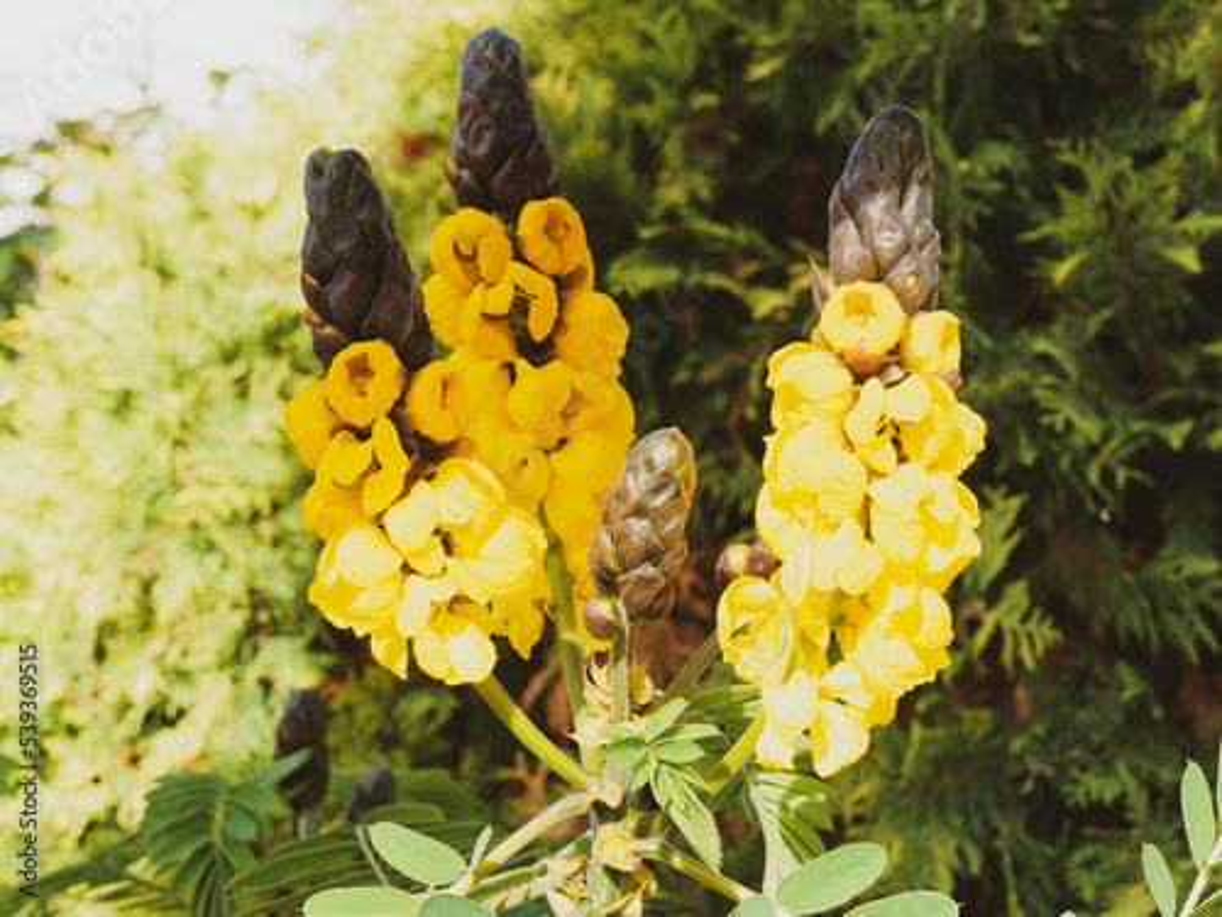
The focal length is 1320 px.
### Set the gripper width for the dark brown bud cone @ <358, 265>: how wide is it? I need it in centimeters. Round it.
About 3 centimeters

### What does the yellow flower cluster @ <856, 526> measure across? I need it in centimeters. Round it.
About 6 centimeters

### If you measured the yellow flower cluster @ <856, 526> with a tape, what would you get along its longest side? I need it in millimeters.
About 121 millimeters

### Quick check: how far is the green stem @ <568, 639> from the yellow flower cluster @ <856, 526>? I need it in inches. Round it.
About 4 inches

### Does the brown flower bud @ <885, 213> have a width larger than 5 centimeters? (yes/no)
No

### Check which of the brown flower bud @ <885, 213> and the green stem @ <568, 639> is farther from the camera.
The green stem

